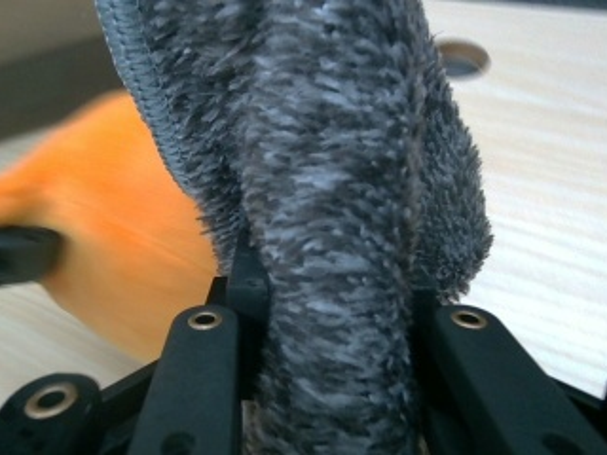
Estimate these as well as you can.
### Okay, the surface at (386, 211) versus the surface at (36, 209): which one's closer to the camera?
The surface at (386, 211).

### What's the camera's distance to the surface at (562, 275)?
224mm.

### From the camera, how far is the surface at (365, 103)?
67mm.

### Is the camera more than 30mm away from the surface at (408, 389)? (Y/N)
Y.

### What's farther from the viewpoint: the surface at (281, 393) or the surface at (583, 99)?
The surface at (583, 99).

